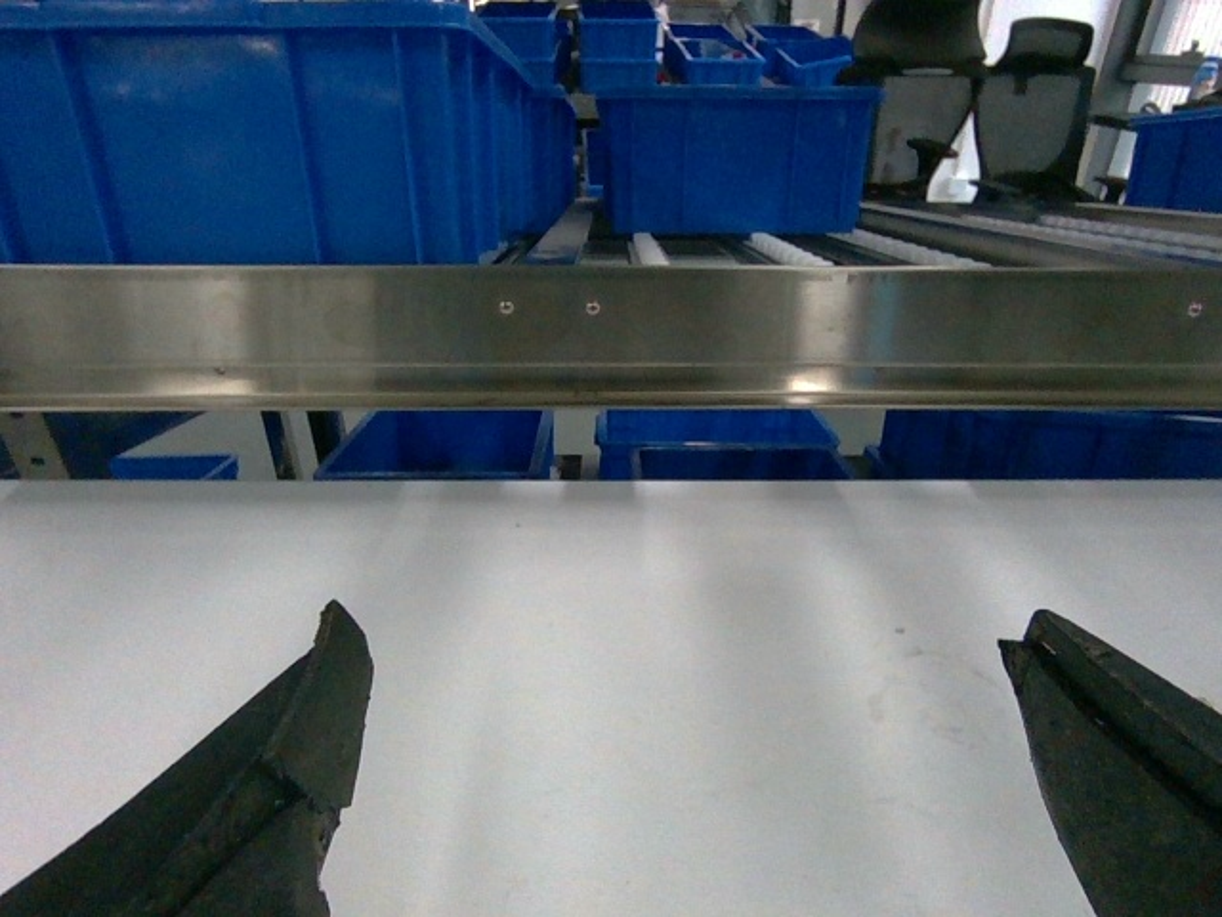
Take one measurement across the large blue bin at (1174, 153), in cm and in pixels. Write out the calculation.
Physical size: about 14.8 cm
Edge pixels: (1174, 113), (1174, 209)
Size in the image = 209 - 113 = 96 px
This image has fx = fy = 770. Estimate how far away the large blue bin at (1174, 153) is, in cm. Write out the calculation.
Depth = focal length * physical size / size in the image = 770 * 14.8 / 96 = 118.7 cm
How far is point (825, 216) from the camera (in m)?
0.994
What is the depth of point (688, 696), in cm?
42.7
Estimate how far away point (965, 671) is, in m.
0.448
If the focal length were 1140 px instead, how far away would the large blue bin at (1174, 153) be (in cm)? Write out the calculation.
Depth = focal length * physical size / size in the image = 1140 * 14.8 / 96 = 175.8 cm
